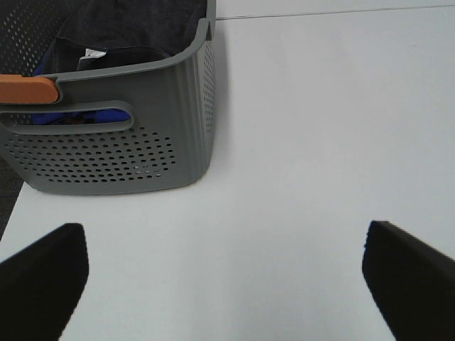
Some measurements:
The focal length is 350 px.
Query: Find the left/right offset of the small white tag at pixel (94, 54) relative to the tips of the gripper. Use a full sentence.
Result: In the left-right direction, the small white tag at pixel (94, 54) is displaced from the claw by 15.6 centimeters left.
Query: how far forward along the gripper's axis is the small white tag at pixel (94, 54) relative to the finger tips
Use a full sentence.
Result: For the fingertips to be even with the small white tag at pixel (94, 54), the arm must advance 34.6 centimeters.
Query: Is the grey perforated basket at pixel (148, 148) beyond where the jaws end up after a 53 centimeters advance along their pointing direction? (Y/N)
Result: N
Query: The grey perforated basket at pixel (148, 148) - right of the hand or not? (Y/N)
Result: N
